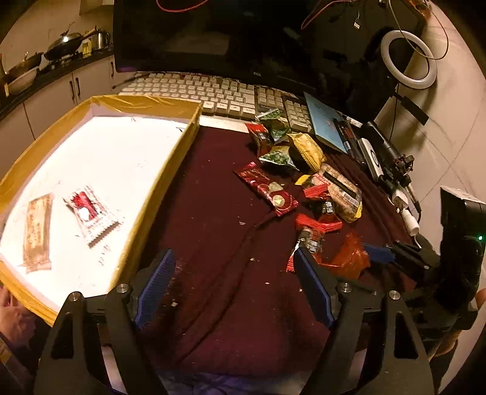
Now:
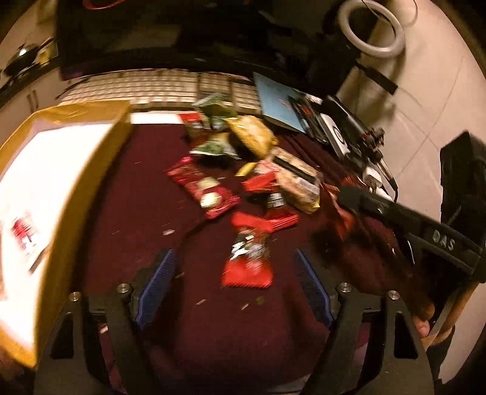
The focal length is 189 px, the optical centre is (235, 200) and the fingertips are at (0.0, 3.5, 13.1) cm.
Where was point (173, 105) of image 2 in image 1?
[236, 114]
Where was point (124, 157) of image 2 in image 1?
[195, 154]
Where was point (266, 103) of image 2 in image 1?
[316, 122]
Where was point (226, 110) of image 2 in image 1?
[284, 125]
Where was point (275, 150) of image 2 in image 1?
[325, 166]
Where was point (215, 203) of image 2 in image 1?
[280, 204]
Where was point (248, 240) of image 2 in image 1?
[308, 237]
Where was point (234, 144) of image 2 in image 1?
[292, 157]
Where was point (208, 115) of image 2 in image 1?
[267, 127]
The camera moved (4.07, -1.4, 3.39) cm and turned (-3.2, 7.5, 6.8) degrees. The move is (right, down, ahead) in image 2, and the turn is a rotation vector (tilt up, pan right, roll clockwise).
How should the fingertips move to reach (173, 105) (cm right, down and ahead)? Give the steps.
Match in image 1: (236, 114)
Lens distortion: too large to triangulate
Depth by eye ≈ 26.1 cm
Right of the camera ≈ -9.8 cm
Down from the camera ≈ -15.1 cm
Offset = (right, down, depth) − fingertips = (-9.8, -15.1, 26.1) − (0.0, 3.5, 13.1) = (-9.8, -18.6, 13.0) cm
Is that point where the fingertips would close? no
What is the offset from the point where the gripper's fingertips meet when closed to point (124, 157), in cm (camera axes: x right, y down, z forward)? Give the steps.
Match in image 1: (195, 154)
Lens distortion: too large to triangulate
Depth by eye ≈ 19.2 cm
Right of the camera ≈ -13.1 cm
Down from the camera ≈ -5.1 cm
Offset = (right, down, depth) − fingertips = (-13.1, -5.1, 19.2) − (0.0, 3.5, 13.1) = (-13.1, -8.6, 6.1) cm
Is that point where the fingertips would close? no
